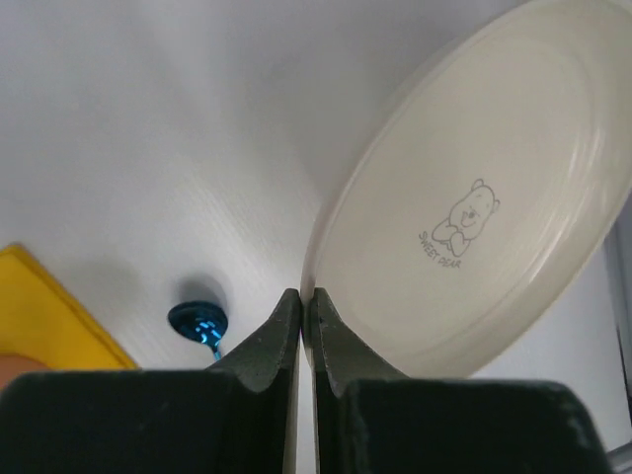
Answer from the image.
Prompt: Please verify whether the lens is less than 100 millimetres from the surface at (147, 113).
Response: no

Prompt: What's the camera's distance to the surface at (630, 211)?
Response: around 307 millimetres

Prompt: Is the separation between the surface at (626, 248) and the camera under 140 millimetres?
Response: no

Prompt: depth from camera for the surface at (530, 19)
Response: around 131 millimetres

